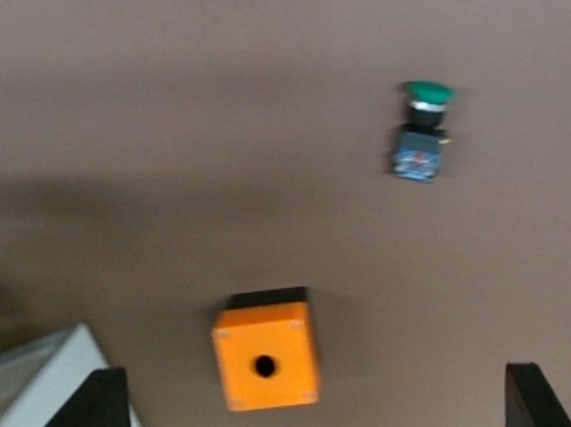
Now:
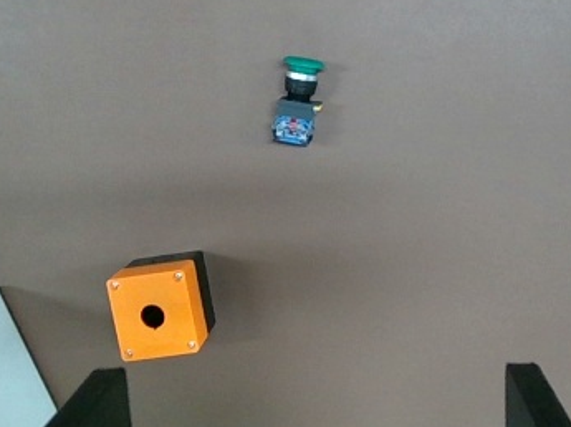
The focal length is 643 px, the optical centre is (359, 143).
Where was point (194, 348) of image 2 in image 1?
[308, 398]
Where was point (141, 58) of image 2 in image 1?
[243, 80]
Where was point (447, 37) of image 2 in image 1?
out of view
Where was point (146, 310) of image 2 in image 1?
[258, 360]
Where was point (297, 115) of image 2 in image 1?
[422, 149]
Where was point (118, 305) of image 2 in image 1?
[227, 354]
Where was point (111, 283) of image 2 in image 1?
[219, 331]
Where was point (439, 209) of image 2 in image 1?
[569, 245]
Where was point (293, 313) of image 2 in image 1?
[405, 351]
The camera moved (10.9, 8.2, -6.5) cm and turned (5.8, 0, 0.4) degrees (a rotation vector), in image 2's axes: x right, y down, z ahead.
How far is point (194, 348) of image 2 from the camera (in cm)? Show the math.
In image 1: (308, 398)
Lens distortion: small
With the camera's turn undone = (308, 398) rotated by (-5.8, 0, -0.4) degrees = (308, 477)
Parallax in y = 477 - 348 = 129 px
Pixels from centre = 477 - 143 = 334 px
Depth = (focal length × move down - pixels from centre × move ahead) / parallax = (643 × 8.2 - 334 × (-6.5)) / 129 = (5272.6 - (-2171)) / 129 = 7443.6 / 129 = 57.7 cm
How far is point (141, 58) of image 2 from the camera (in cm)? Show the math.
In image 1: (243, 80)
Lens distortion: small
With the camera's turn undone = (243, 80) rotated by (-5.8, 0, -0.4) degrees = (243, 146)
Parallax in x = 243 - 141 = 102 px
Pixels from centre = 243 - 359 = -116 px
Depth = (focal length × move right - pixels from centre × move ahead) / parallax = (643 × 10.9 - (-116) × (-6.5)) / 102 = (7008.7 - 754) / 102 = 6254.7 / 102 = 61.3 cm
